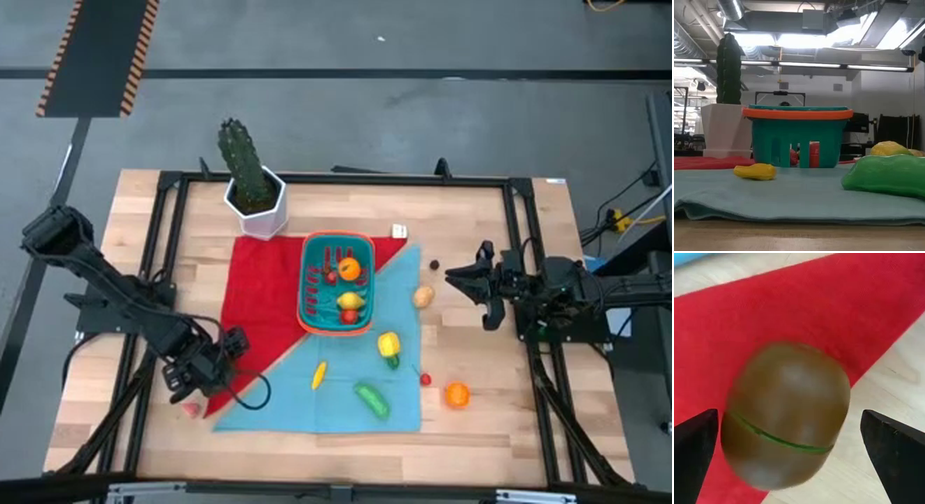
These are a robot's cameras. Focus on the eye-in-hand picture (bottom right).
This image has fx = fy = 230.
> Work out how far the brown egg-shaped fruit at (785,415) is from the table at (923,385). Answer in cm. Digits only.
7.5
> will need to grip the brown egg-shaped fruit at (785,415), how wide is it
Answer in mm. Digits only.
48
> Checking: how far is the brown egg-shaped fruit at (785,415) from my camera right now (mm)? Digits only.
82
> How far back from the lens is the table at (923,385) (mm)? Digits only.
110
